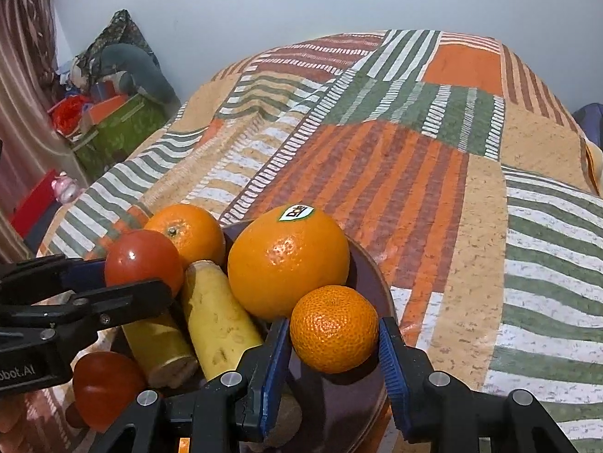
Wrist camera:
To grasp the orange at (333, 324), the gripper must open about 35 millimeters.
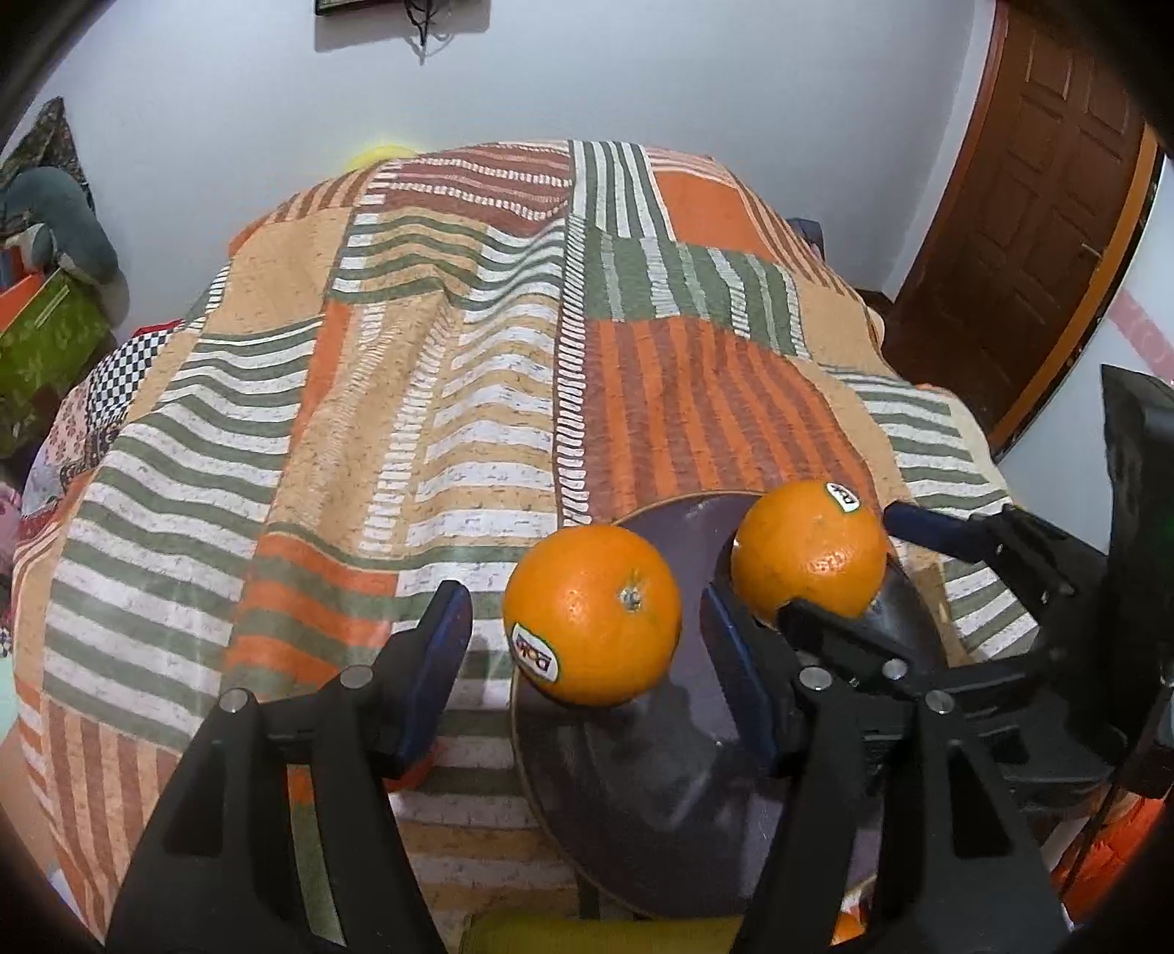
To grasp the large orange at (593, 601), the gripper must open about 58 millimeters.
